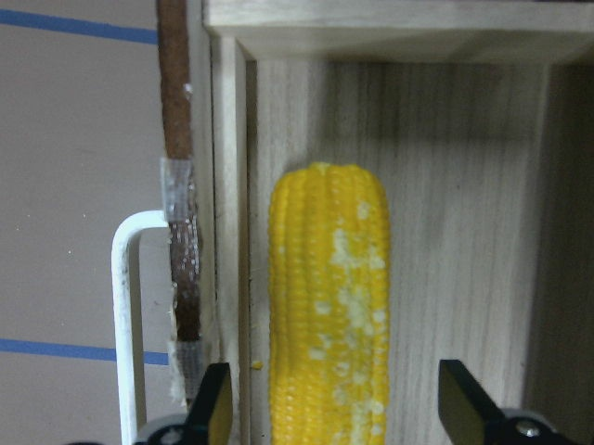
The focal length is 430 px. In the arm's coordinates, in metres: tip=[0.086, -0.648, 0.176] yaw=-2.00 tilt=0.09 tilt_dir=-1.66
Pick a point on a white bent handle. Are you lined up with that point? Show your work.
White bent handle: at (124, 247)
Where the gripper would land: (328, 364)
Error right in the image ≈ -0.082 m
Error up in the image ≈ 0.047 m
Image right, in the arm's axes = (cos(yaw), sin(yaw)) = (cos(-2.00), sin(-2.00)) = (-0.416, -0.909)
Image up, in the arm's axes = (-sin(yaw), cos(yaw)) = (0.909, -0.416)
Move = error right · image right + error up · image up = -0.082 · (-0.416, -0.909) + 0.047 · (0.909, -0.416) = (0.077, 0.055) m
Goal = tip + move = (0.086, -0.648) + (0.077, 0.055) = (0.163, -0.593) m
Length of the move = √(0.077² + 0.055²) = 0.095 m
Lined up (within 0.02 m)? 0.095 ≥ 0.02, so no
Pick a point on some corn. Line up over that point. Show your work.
Corn: at (329, 224)
Where the gripper would land: (328, 364)
Error right in the image ≈ 0.002 m
Error up in the image ≈ 0.057 m
Image right, in the arm's axes = (cos(yaw), sin(yaw)) = (cos(-2.00), sin(-2.00)) = (-0.416, -0.909)
Image up, in the arm's axes = (-sin(yaw), cos(yaw)) = (0.909, -0.416)
Move = error right · image right + error up · image up = 0.002 · (-0.416, -0.909) + 0.057 · (0.909, -0.416) = (0.051, -0.026) m
Goal = tip + move = (0.086, -0.648) + (0.051, -0.026) = (0.137, -0.674) m
Length of the move = √(0.051² + (-0.026)²) = 0.057 m
Lined up already (within 0.02 m)? 0.057 ≥ 0.02, so no
